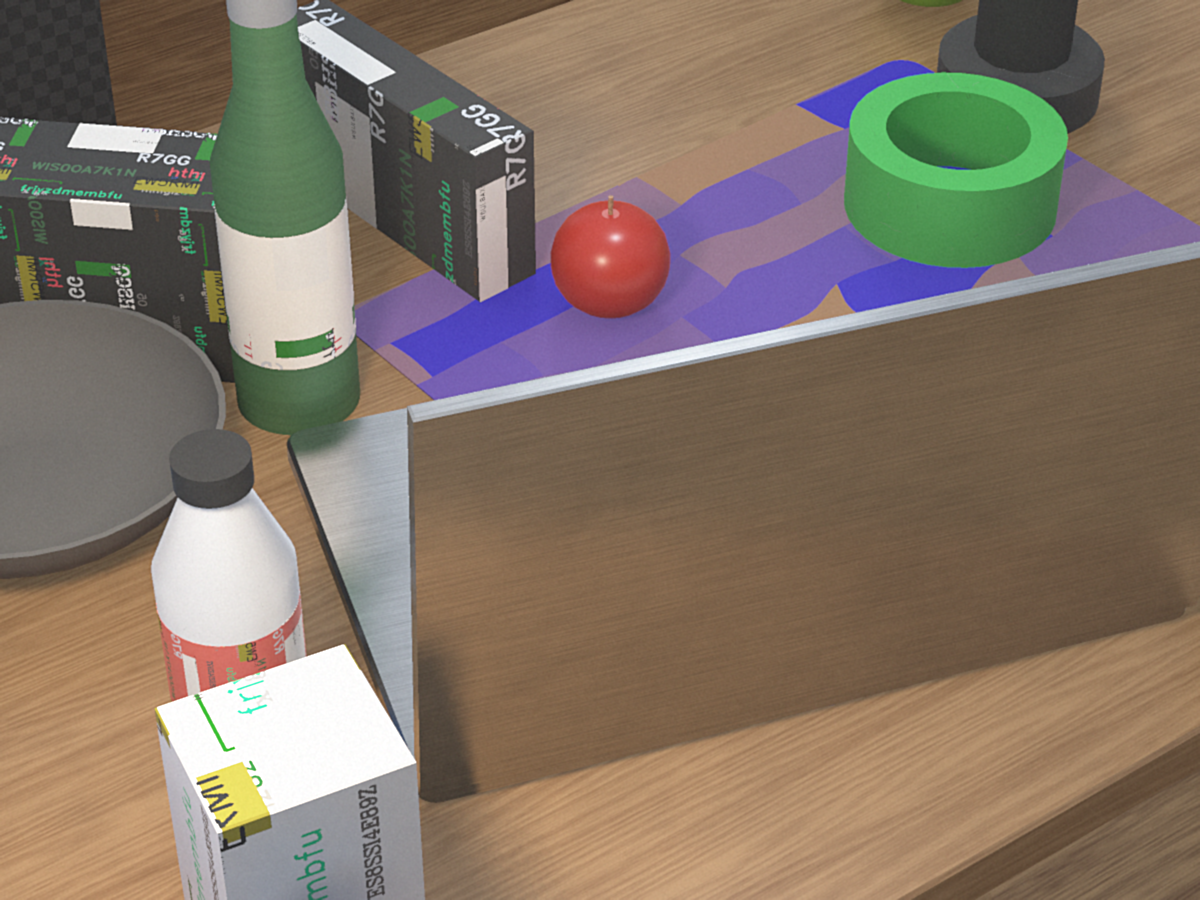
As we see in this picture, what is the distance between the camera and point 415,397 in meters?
1.229

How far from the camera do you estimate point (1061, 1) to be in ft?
4.485

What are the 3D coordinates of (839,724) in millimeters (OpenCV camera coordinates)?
(101, 116, 1061)

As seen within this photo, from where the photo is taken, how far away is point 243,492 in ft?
3.026

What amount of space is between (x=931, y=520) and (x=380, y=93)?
422 millimetres

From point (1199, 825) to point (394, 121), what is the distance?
1019mm

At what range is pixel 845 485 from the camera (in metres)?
0.963

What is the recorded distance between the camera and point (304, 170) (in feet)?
3.669

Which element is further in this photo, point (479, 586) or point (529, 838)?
point (529, 838)

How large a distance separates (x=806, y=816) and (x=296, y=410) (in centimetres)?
33.2

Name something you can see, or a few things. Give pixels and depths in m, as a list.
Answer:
- box (424, 154): 1.264 m

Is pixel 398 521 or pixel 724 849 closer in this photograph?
pixel 724 849

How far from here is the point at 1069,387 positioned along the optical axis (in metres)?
0.965

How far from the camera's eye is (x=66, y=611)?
3.650 ft

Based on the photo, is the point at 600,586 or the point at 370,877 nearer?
the point at 370,877

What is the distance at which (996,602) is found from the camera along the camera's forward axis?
1052 millimetres

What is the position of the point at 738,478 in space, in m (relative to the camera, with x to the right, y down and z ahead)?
(0.052, 0.011, 0.939)

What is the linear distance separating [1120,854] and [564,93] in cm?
84.3
